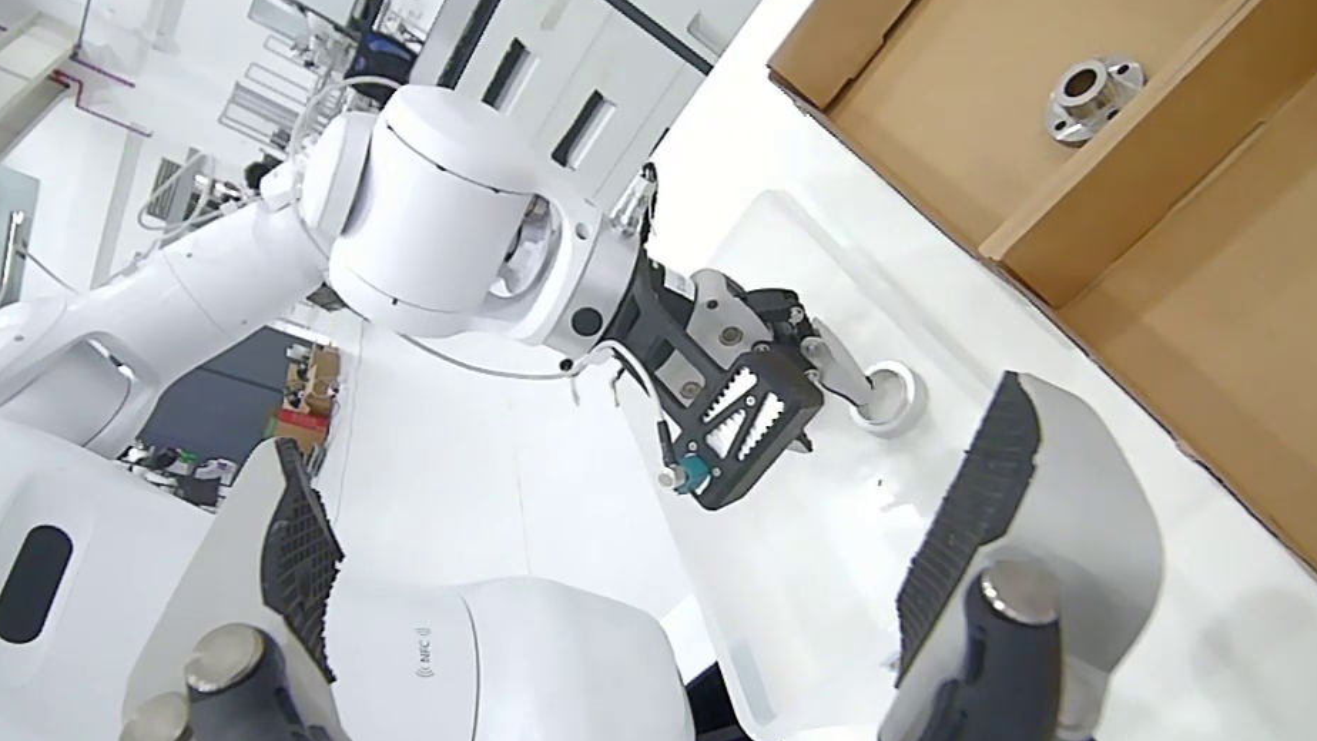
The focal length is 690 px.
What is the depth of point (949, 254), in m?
0.448
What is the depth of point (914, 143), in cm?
49.9
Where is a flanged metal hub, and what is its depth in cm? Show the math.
Pixel: (1088, 96)
Edges: (1050, 133), (1125, 60)
Size in the image = √((1125 − 1050)² + (133 − 60)²) = 105 px
True size ≈ 5.6 cm
Depth = focal length × true size ÷ size in the image = 690 × 5.6 ÷ 105 = 36.8 cm
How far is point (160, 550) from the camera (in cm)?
40.7
